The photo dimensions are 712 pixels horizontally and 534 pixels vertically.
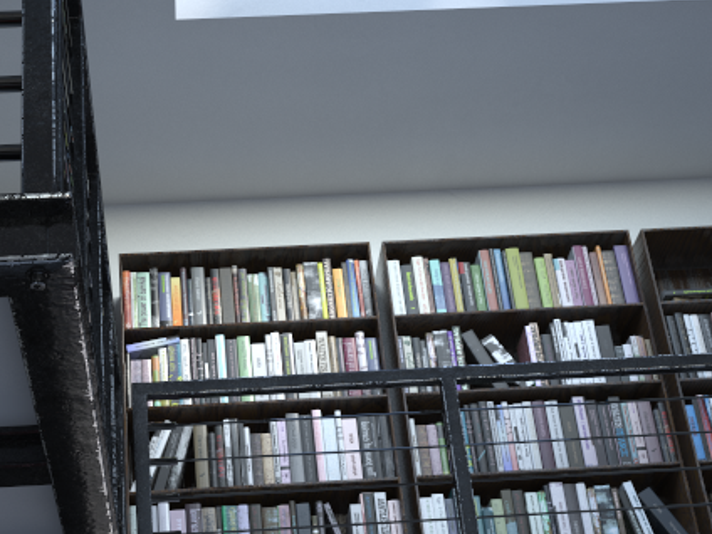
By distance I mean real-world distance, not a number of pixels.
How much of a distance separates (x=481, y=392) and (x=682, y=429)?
66cm

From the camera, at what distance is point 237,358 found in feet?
16.0

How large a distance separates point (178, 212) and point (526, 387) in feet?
4.75

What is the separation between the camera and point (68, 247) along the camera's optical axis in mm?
1701

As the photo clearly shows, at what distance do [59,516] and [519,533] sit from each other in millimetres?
2548

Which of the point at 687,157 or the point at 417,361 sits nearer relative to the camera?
the point at 417,361

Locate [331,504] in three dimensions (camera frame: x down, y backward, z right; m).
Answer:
(0.77, -4.81, -0.08)

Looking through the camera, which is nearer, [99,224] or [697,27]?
[99,224]

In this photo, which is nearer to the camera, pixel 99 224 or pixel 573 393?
pixel 99 224

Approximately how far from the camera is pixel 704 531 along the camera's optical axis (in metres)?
4.76

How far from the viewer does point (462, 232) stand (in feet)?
18.0

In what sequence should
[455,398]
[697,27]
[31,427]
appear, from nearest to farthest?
[31,427], [455,398], [697,27]

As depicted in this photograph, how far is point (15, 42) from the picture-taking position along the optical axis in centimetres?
456

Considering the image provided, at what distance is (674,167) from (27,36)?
410cm

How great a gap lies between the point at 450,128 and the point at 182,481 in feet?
5.07

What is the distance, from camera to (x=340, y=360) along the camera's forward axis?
4.90 meters

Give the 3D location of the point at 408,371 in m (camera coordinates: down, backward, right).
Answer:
(0.29, -4.14, 0.14)

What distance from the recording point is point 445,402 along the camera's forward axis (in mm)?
4105

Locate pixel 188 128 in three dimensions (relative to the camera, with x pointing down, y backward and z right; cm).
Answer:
(-47, -505, -57)

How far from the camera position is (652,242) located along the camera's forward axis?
530 cm

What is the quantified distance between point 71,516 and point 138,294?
8.63 feet

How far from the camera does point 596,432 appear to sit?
15.9 feet

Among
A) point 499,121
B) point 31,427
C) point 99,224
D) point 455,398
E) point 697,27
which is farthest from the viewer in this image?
point 499,121
